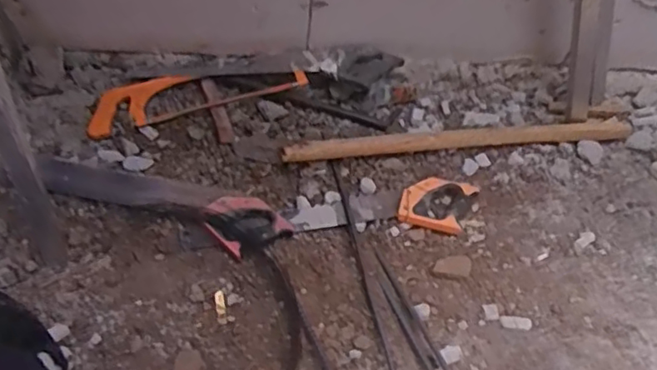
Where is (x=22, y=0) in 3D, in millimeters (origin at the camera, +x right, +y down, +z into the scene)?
(-582, -351, 1157)

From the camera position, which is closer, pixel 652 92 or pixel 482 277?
pixel 482 277

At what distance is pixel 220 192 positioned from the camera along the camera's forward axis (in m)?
1.104

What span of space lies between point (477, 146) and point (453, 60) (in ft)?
0.707

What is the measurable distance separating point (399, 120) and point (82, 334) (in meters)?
0.720

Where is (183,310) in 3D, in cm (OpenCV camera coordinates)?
(-23.3, 20.1, 97.5)

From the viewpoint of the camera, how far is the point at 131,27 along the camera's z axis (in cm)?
122.4

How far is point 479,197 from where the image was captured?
1173 millimetres

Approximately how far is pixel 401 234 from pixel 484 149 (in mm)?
280

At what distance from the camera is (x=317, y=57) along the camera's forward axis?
128.4cm

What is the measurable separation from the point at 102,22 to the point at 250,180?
0.441 m

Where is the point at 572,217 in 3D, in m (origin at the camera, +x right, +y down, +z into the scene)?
(0.468, 0.063, 1.163)

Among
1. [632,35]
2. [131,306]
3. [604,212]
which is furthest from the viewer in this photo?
[632,35]

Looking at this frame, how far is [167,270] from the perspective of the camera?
1021mm

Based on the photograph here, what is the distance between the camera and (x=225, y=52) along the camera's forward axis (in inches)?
50.44

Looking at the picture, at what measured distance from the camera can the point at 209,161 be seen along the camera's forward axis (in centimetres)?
116.8

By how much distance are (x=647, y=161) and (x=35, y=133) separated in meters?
1.245

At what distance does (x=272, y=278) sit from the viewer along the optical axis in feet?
3.367

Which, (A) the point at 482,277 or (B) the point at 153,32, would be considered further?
(B) the point at 153,32

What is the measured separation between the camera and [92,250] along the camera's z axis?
1.057 m

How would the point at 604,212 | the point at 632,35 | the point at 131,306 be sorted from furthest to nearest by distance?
the point at 632,35 → the point at 604,212 → the point at 131,306

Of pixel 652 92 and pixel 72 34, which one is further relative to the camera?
pixel 652 92

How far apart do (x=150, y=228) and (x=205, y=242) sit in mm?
105
